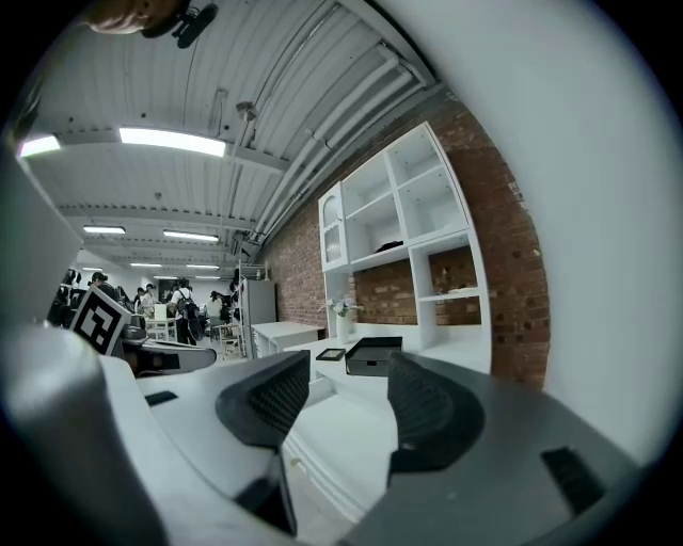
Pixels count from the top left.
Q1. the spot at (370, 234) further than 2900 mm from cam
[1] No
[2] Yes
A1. [1] No

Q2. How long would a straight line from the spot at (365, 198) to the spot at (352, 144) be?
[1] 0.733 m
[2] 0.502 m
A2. [1] 0.733 m

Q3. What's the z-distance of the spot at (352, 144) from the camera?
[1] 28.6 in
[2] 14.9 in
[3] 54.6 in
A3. [3] 54.6 in

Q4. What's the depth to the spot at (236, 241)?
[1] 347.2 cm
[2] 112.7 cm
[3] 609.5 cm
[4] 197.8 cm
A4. [1] 347.2 cm

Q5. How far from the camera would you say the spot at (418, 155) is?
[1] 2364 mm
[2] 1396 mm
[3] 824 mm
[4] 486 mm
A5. [3] 824 mm

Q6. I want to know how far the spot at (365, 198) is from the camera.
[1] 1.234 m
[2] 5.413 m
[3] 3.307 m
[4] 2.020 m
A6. [1] 1.234 m

